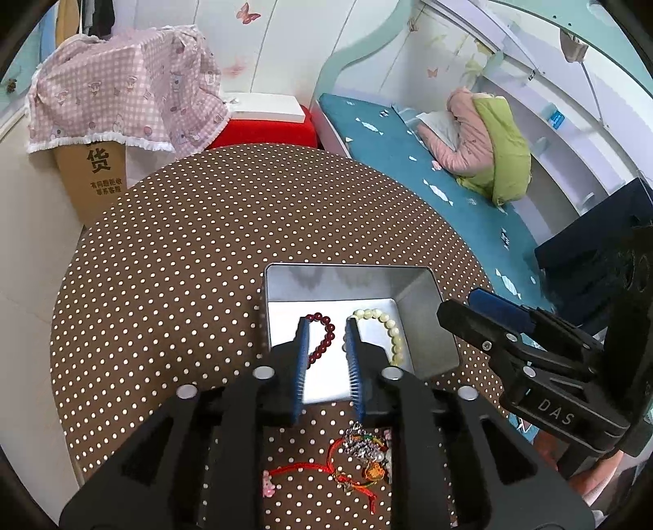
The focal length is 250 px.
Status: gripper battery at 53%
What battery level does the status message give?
The gripper battery is at 53%.
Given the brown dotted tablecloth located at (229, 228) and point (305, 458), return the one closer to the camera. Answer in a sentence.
That would be point (305, 458).
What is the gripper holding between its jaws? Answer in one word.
Nothing
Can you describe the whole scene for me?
A black gripper reaches over a round table with a brown, white-dotted cover, where a silver tray holds two beaded bracelets and a red cord with charms lies nearby. Behind the table is a bed with a blue sheet and folded pink and green bedding, next to white shelves. A cardboard box and a pink checked cloth are at the upper left.
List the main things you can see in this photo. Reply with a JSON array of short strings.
["round table with a brown dotted cover", "silver tray", "dark red beaded bracelet", "pale beaded bracelet", "red cord with charms", "black gripper", "cardboard box", "pink checked cloth", "bed with a blue sheet", "folded pink and green bedding", "white shelves"]
